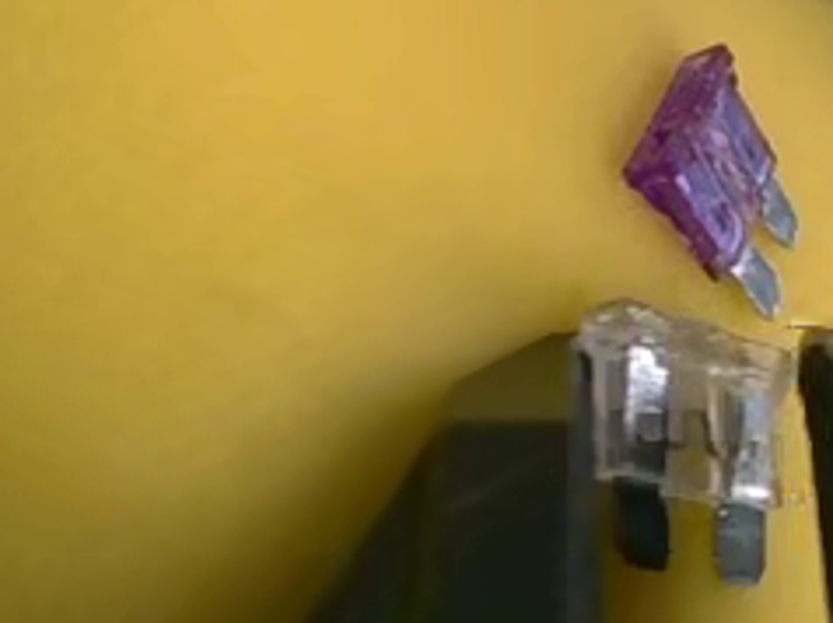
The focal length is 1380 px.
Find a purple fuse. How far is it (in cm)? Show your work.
Location: (708, 166)
Edges: (668, 89), (757, 307)
Size in pixels = sqrt((757 - 668)**2 + (307 - 89)**2) = 235 px
Actual size ~ 2.0 cm
Distance from the camera = focal length * actual size / size in pixels = 1380 * 2.0 / 235 = 11.7 cm
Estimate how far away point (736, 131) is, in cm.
11.7
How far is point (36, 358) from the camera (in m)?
0.067
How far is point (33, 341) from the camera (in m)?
0.068
